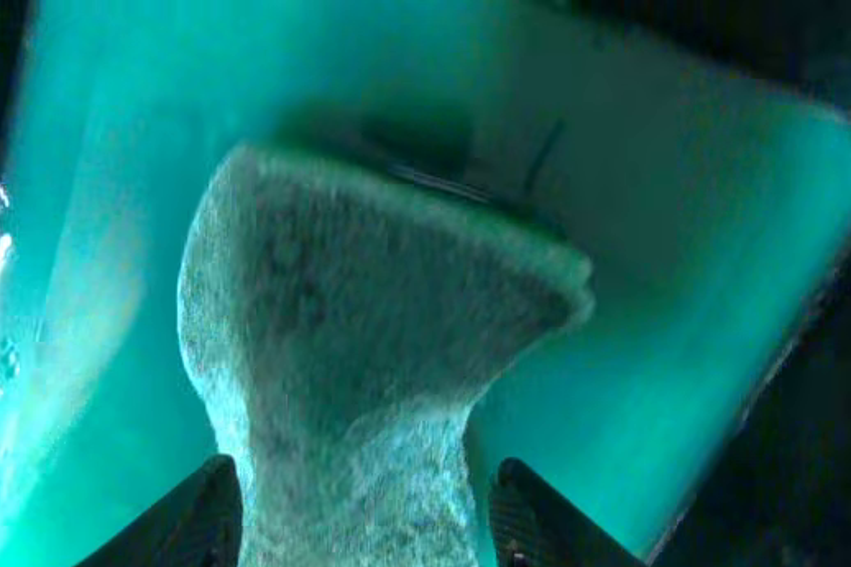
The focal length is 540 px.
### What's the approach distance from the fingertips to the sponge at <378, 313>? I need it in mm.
11 millimetres

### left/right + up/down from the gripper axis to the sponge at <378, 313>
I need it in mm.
right: 3 millimetres and up: 29 millimetres

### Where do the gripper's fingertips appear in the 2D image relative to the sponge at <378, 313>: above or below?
below

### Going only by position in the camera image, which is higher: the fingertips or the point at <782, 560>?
the fingertips

